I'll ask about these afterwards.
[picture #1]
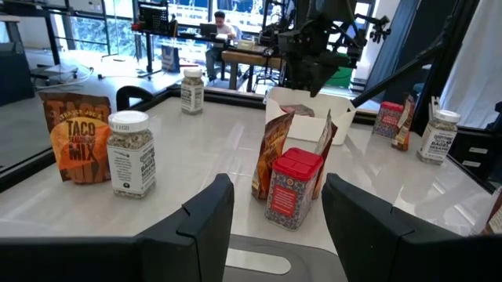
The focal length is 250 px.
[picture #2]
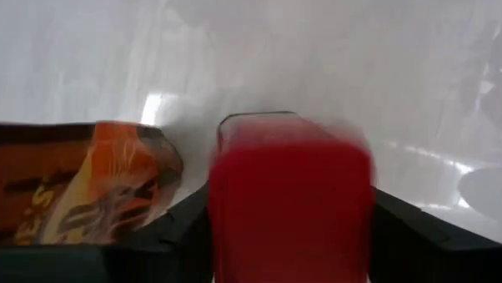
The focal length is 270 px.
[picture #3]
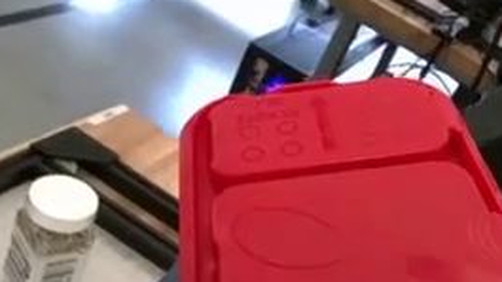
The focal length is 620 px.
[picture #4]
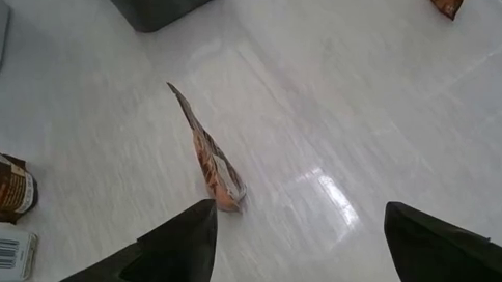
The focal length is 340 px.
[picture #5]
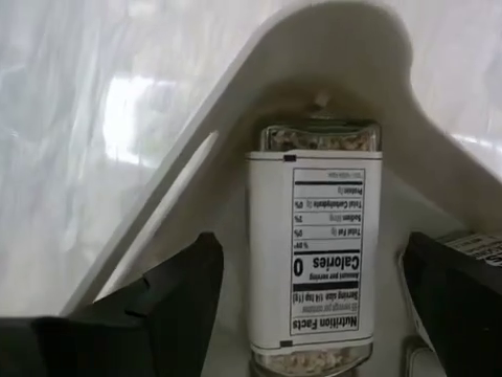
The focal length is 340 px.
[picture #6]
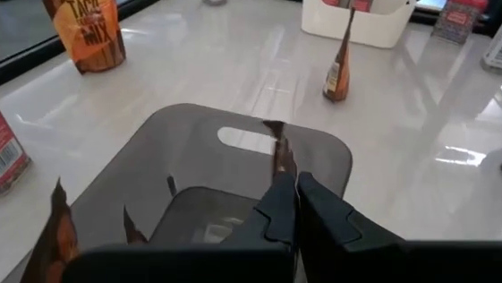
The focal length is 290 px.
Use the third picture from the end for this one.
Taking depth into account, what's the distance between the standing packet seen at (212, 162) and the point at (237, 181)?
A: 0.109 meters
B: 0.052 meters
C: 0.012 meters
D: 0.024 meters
B
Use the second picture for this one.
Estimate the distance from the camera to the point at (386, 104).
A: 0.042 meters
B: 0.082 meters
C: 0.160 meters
C
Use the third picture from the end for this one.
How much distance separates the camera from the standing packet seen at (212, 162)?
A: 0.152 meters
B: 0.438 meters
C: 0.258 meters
C
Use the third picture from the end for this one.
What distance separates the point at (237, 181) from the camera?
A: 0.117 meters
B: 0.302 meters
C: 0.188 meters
B
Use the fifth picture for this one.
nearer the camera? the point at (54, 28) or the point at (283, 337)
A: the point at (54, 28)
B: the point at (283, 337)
B
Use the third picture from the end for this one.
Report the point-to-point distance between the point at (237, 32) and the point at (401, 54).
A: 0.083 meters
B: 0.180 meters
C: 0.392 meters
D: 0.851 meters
B
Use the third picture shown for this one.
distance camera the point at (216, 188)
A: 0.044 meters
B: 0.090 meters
B
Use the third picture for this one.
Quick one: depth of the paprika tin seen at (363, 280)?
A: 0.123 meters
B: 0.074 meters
B
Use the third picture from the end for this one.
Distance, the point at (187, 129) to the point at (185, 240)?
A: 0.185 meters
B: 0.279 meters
B
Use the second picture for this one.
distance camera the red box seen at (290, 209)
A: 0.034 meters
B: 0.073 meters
B
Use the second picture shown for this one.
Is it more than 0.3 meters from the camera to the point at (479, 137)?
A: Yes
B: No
B
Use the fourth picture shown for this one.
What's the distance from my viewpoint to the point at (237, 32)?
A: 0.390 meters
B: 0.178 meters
A
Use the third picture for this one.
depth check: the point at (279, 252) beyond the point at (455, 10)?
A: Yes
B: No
B
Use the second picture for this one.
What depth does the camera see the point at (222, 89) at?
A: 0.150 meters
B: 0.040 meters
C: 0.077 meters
A
